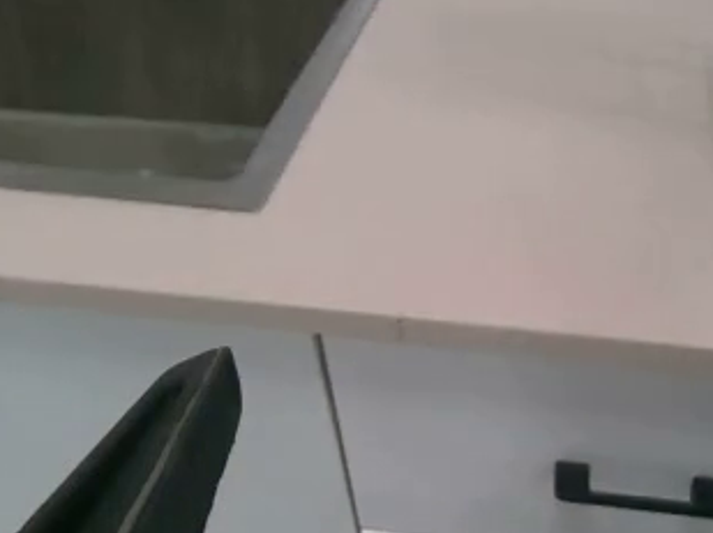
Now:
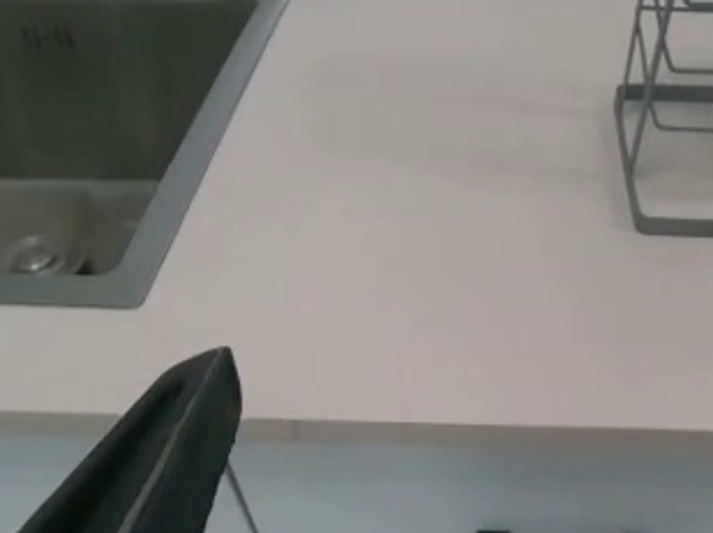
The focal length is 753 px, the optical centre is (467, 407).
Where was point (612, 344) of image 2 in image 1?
[712, 276]
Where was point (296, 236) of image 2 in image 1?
[409, 158]
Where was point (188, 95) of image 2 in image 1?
[300, 41]
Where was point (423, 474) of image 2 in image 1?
[513, 393]
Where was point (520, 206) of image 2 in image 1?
[626, 145]
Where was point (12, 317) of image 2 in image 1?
[144, 212]
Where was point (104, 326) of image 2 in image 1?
[228, 225]
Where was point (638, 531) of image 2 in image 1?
out of view
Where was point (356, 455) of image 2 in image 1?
[452, 367]
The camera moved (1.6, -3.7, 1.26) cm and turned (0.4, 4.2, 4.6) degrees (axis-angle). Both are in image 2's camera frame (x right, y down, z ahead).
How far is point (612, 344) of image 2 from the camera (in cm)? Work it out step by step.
Same point in image 1: (712, 276)
Lens distortion: small
Without the rotation = (712, 276) rotated by (-0.4, -4.2, -4.6) degrees = (641, 267)
Disparity in y = 267 - 344 = -77 px
Pixels from centre = 267 - 407 = -140 px
Depth = (focal length * move down - pixels from centre * move ahead) / disparity = (753 * (-3.7) - (-140) * 1.26) / (-77) = (-2786.1 - (-176.4)) / (-77) = -2609.7 / (-77) = 33.9 cm
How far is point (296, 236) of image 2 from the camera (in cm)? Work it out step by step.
Same point in image 1: (409, 158)
Lens distortion: small
Without the rotation = (409, 158) rotated by (-0.4, -4.2, -4.6) degrees = (334, 169)
Disparity in y = 169 - 236 = -67 px
Pixels from centre = 169 - 407 = -238 px
Depth = (focal length * move down - pixels from centre * move ahead) / disparity = (753 * (-3.7) - (-238) * 1.26) / (-67) = (-2786.1 - (-299.88)) / (-67) = -2486.22 / (-67) = 37.1 cm
